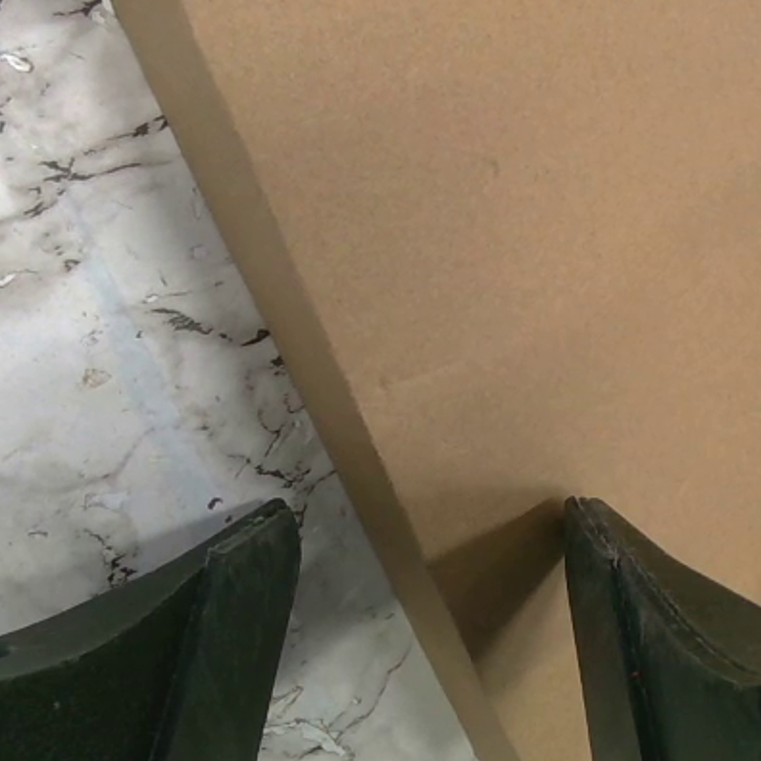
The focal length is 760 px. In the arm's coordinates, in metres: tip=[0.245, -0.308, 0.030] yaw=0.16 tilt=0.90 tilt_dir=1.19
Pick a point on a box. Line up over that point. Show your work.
Box: at (535, 277)
Going straight down, the gripper lands at: (428, 514)
Offset right in the image: about 0.011 m
Offset up in the image: about 0.045 m
Image right, in the arm's axes = (cos(yaw), sin(yaw)) = (cos(0.16), sin(0.16)) = (0.987, 0.159)
Image up, in the arm's axes = (-sin(yaw), cos(yaw)) = (-0.159, 0.987)
Move = offset right * image right + offset up * image up = 0.011 * (0.987, 0.159) + 0.045 * (-0.159, 0.987) = (0.004, 0.046) m
Target = tip + move = (0.245, -0.308) + (0.004, 0.046) = (0.249, -0.262) m
Distance to move = sqrt(0.004^2 + 0.046^2) = 0.046 m
Already lined up (within 0.02 m)? 0.046 >= 0.02, so no
